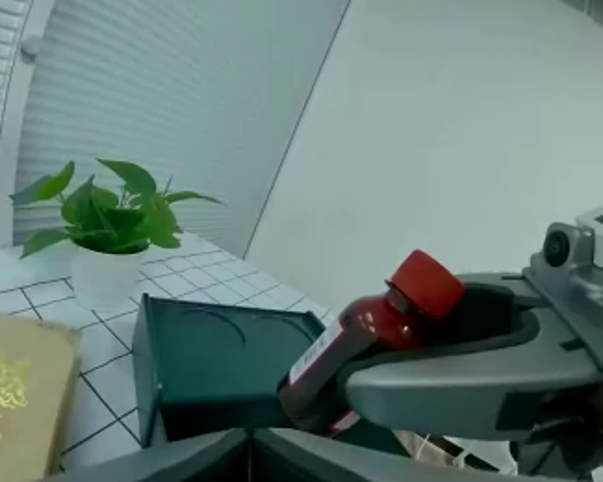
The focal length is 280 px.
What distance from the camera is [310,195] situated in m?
1.22

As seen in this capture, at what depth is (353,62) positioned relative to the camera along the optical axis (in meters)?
1.14

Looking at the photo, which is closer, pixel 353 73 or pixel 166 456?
pixel 166 456

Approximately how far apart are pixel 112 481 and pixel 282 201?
1250 mm

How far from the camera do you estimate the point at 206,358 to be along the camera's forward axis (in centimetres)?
23.6

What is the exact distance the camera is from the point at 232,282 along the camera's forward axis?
1.861ft

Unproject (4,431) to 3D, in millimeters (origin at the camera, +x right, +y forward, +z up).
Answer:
(-191, 91, -118)

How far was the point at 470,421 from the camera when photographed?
84 mm

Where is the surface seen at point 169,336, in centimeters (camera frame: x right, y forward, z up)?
(-12.5, 23.7, -9.0)

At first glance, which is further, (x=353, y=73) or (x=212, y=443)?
(x=353, y=73)

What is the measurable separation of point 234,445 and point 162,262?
1.659 ft

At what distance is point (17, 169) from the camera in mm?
323

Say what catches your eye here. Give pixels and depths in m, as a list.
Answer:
- tilted bottle (364,342): 0.119 m
- box (218,362): 0.240 m

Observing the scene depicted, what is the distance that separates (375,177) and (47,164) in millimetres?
1052

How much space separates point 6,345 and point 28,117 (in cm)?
38.2

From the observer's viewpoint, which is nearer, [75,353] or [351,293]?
[75,353]

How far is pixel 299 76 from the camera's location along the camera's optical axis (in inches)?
41.78

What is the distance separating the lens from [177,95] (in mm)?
596
